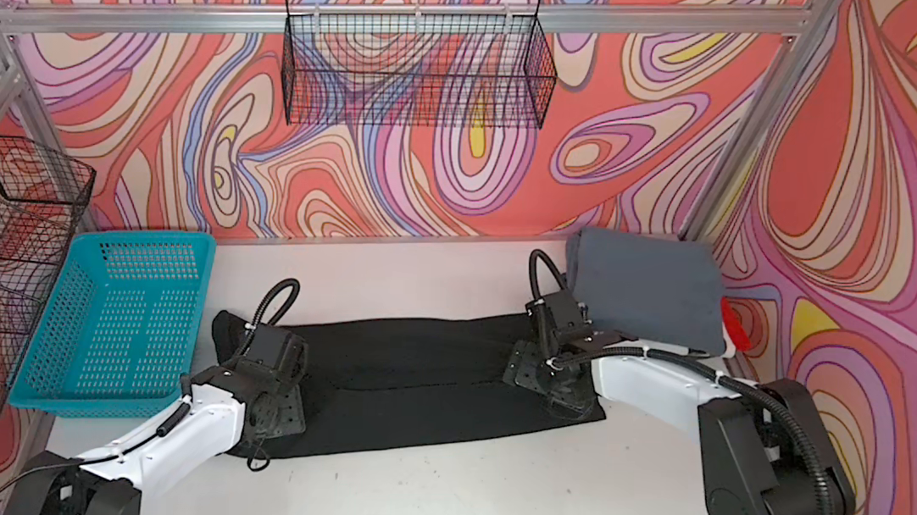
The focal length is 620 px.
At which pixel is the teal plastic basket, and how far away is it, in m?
(113, 323), 1.112 m
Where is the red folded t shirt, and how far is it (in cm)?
(740, 335), 106.8 cm
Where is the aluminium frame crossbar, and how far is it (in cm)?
(8, 17), 91.1 cm
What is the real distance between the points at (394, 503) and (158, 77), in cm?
77.7
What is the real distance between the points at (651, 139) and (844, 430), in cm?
56.2
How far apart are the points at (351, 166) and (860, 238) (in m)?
0.793
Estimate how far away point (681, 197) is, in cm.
123.0
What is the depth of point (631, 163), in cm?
116.5
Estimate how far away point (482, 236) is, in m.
1.287
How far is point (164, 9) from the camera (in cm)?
93.3
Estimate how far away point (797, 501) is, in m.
0.493
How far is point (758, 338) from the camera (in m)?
1.074
